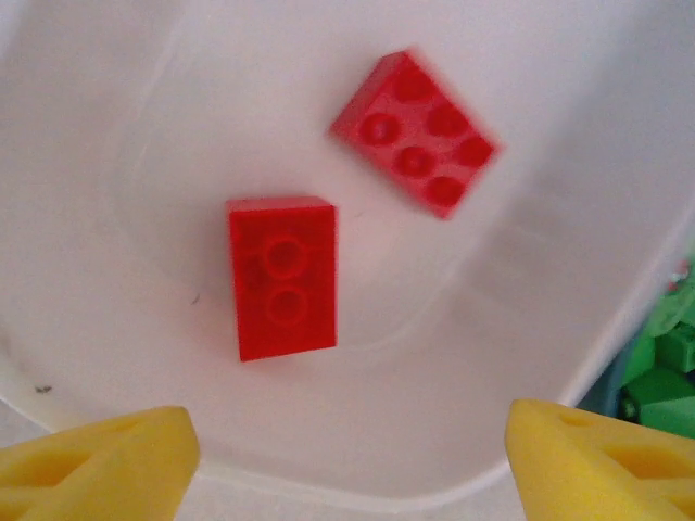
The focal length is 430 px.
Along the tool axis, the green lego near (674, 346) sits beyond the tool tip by 11 cm.
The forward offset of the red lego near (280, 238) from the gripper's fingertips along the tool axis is 5 cm.
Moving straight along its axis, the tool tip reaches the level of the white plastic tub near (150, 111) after 7 cm.
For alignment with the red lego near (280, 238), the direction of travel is left.
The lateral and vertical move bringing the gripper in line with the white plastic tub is 6 cm left and 6 cm up.
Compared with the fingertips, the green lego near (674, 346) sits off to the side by 17 cm right.
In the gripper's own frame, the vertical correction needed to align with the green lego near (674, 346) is 6 cm down.
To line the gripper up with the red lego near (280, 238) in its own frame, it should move 2 cm left and 2 cm up.
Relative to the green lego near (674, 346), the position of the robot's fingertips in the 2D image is lower.
